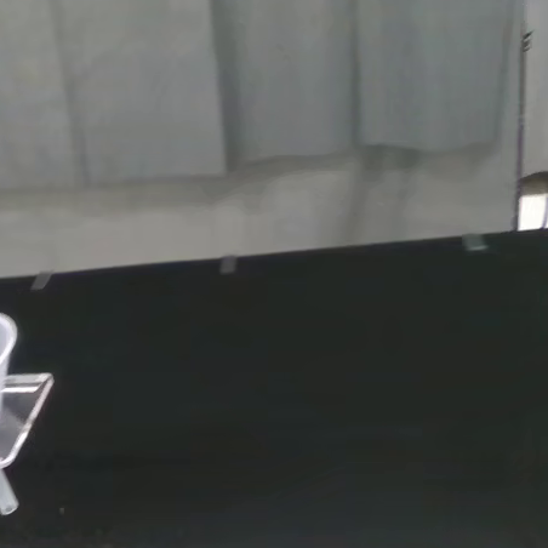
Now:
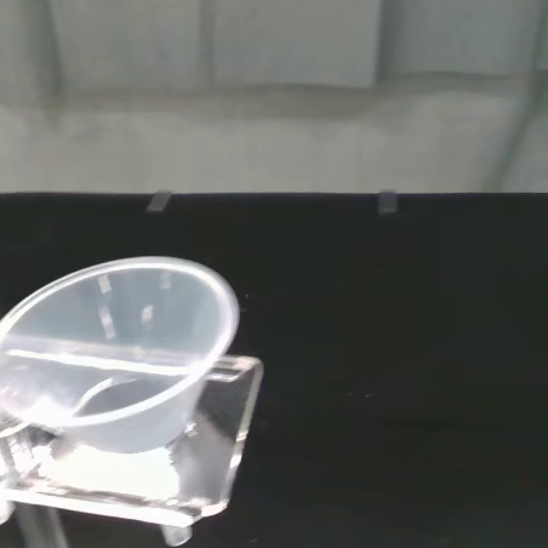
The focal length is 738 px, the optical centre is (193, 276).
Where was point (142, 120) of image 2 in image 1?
[35, 214]
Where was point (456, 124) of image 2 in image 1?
[304, 196]
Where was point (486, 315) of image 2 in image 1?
[293, 346]
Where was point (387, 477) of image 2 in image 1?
[204, 473]
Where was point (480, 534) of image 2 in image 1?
[267, 504]
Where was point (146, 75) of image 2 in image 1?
[32, 176]
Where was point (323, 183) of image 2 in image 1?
[201, 255]
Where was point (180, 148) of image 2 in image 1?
[72, 235]
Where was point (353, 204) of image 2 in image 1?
[201, 270]
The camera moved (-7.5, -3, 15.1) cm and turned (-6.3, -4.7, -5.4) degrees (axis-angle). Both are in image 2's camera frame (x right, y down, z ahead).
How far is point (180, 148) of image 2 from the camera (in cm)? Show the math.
Same point in image 1: (72, 235)
Lens distortion: small
With the camera's turn undone = (72, 235) rotated by (6.3, 4.7, 5.4) degrees = (141, 145)
Shift in x = 141 - 180 = -39 px
Pixels from centre = 141 - 193 = -52 px
Depth = (focal length * move right - pixels from centre * move ahead) / shift = (738 * (-7.5) - (-52) * 15.1) / (-39) = (-5535 - (-785.2)) / (-39) = -4749.8 / (-39) = 121.8 cm
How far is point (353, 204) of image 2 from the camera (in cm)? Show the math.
Same point in image 1: (201, 270)
Lens distortion: small
With the camera's turn undone = (201, 270) rotated by (6.3, 4.7, 5.4) degrees = (266, 192)
Shift in x = 266 - 353 = -87 px
Pixels from centre = 266 - 193 = 73 px
Depth = (focal length * move right - pixels from centre * move ahead) / shift = (738 * (-7.5) - 73 * 15.1) / (-87) = (-5535 - 1102.3) / (-87) = -6637.3 / (-87) = 76.3 cm
